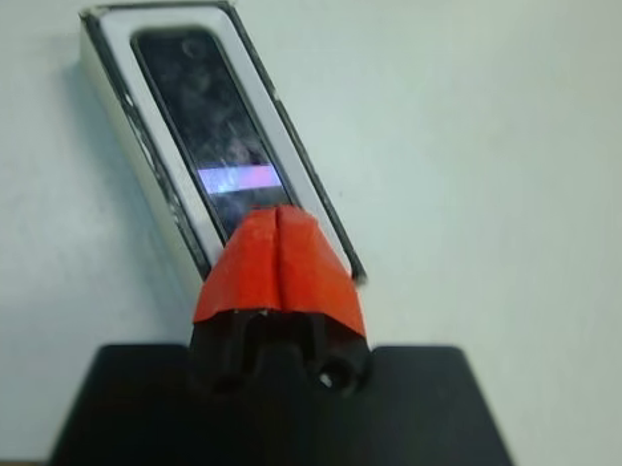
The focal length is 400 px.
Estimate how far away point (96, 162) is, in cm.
12.1
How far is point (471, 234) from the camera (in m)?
0.18
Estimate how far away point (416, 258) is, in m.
0.16
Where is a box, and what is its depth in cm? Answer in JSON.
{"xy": [214, 149], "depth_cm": 11.5}
